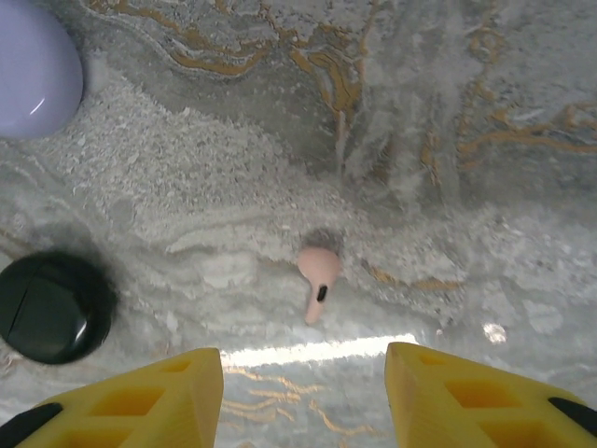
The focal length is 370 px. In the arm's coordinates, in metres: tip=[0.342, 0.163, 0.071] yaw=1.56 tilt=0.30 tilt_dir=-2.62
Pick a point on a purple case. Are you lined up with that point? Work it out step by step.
Purple case: at (34, 70)
Where the gripper would land: (320, 299)
Offset right in the picture ≈ -0.096 m
Offset up in the picture ≈ 0.084 m
Picture right, in the arm's axes = (cos(yaw), sin(yaw)) = (cos(1.56), sin(1.56)) = (0.011, 1.000)
Picture up, in the arm's axes = (-sin(yaw), cos(yaw)) = (-1.000, 0.011)
Move = offset right · picture right + offset up · picture up = -0.096 · (0.011, 1.000) + 0.084 · (-1.000, 0.011) = (-0.085, -0.095) m
Goal = tip + move = (0.342, 0.163) + (-0.085, -0.095) = (0.257, 0.068) m
Length of the move = √((-0.085)² + (-0.095)²) = 0.127 m
Lined up (within 0.02 m)? 0.127 ≥ 0.02, so no
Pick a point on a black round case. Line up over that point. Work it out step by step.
Black round case: at (52, 308)
Where the gripper would land: (320, 299)
Offset right in the picture ≈ -0.105 m
Offset up in the picture ≈ -0.004 m
Picture right, in the arm's axes = (cos(yaw), sin(yaw)) = (cos(1.56), sin(1.56)) = (0.011, 1.000)
Picture up, in the arm's axes = (-sin(yaw), cos(yaw)) = (-1.000, 0.011)
Move = offset right · picture right + offset up · picture up = -0.105 · (0.011, 1.000) + (-0.004) · (-1.000, 0.011) = (0.003, -0.105) m
Goal = tip + move = (0.342, 0.163) + (0.003, -0.105) = (0.345, 0.058) m
Length of the move = √(0.003² + (-0.105)²) = 0.105 m
Lined up before the move (within 0.02 m)? 0.105 ≥ 0.02, so no
